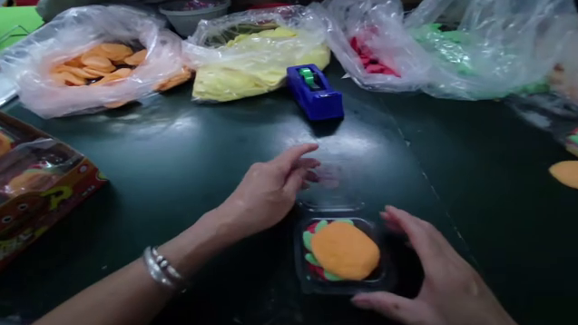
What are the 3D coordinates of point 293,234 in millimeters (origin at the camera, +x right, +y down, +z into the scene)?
(2, 96, 343)

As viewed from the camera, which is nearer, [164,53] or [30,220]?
[30,220]

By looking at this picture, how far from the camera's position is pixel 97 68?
0.633 metres

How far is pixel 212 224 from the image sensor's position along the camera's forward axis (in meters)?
0.283

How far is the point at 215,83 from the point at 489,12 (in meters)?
0.503

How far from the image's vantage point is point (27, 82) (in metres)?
0.472

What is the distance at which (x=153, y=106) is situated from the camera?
0.586 metres

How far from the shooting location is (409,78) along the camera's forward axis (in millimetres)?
507

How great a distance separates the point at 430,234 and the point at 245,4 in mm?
1165

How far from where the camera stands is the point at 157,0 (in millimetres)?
757

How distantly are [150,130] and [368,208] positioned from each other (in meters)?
0.468

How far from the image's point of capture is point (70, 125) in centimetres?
55.9

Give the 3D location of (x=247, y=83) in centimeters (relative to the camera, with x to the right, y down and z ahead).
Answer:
(-8.1, -20.4, 54.2)

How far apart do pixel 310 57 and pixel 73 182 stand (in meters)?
0.514

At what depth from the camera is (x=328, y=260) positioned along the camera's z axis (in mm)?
308

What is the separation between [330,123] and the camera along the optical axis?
51.7cm

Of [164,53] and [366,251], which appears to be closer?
[366,251]

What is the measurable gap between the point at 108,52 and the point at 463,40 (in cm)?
81.8

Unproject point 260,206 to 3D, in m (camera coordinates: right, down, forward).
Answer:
(-0.028, 0.052, 0.293)

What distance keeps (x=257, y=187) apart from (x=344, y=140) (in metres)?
0.225
